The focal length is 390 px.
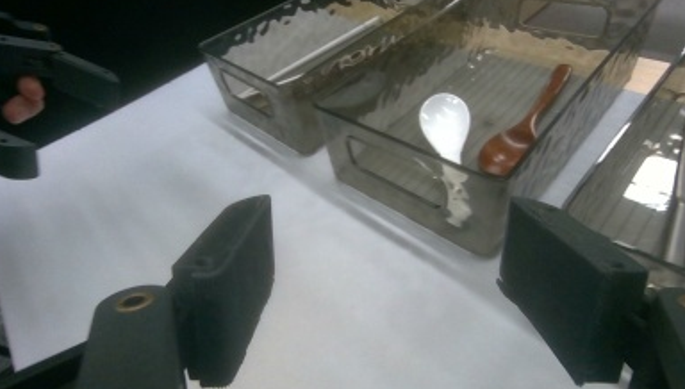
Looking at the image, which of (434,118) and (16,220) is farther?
(16,220)

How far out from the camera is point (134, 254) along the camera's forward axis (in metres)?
0.32

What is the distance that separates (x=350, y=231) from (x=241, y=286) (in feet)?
0.72

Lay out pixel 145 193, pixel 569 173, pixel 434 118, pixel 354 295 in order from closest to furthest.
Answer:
pixel 354 295 < pixel 569 173 < pixel 434 118 < pixel 145 193

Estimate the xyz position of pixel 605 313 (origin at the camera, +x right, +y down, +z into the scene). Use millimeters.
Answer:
(46, 21, 66)

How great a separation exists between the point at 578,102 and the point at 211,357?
0.862ft

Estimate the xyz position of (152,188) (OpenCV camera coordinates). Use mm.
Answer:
(-183, -6, 377)

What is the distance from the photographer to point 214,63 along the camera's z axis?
38.5cm

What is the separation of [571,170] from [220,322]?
0.30m

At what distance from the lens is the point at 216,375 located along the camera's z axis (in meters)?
0.07

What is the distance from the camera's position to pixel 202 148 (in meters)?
0.41

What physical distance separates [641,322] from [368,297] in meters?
0.20

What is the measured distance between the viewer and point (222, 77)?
0.40 meters

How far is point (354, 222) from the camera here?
11.76 inches

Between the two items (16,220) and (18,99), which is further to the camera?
(16,220)

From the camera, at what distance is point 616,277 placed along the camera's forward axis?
64 mm

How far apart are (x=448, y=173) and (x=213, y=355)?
177 mm

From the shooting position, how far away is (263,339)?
0.811 feet

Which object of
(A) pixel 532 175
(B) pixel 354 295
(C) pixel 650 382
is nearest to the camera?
(C) pixel 650 382

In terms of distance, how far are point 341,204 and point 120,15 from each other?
1.800 feet

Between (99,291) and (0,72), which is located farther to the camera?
(99,291)

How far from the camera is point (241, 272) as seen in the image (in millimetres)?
75

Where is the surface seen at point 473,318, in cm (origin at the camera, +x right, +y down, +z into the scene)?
(7.9, 7.4, 22.9)
